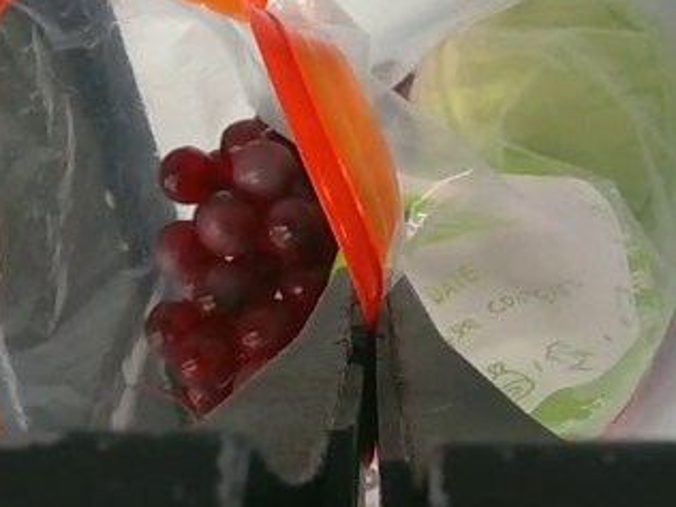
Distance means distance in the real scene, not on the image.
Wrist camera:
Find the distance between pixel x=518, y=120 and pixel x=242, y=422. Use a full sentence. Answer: The straight-line distance between pixel x=518, y=120 and pixel x=242, y=422 is 20.6 cm.
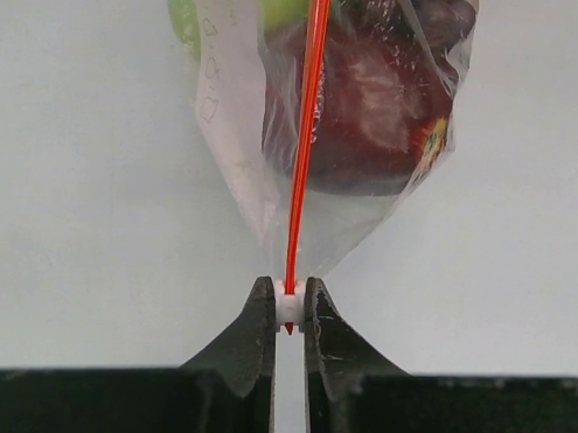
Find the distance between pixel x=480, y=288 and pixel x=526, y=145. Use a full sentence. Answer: The straight-line distance between pixel x=480, y=288 and pixel x=526, y=145 is 10.4 cm.
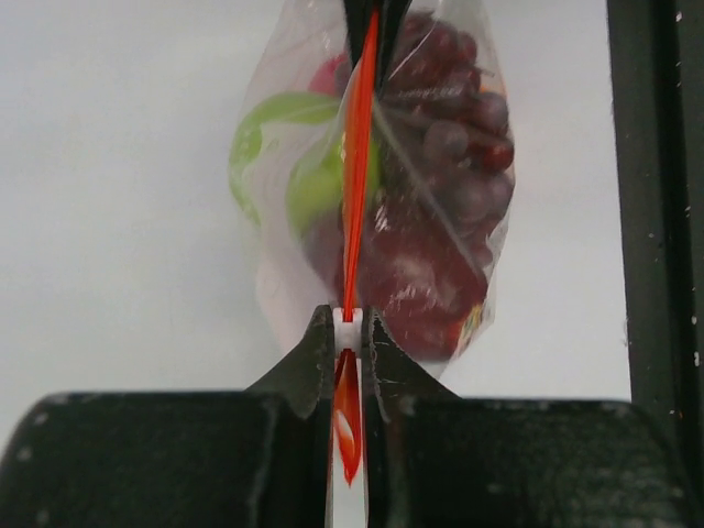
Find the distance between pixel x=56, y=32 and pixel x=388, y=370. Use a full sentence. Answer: The straight-line distance between pixel x=56, y=32 and pixel x=388, y=370 is 49.1 cm.
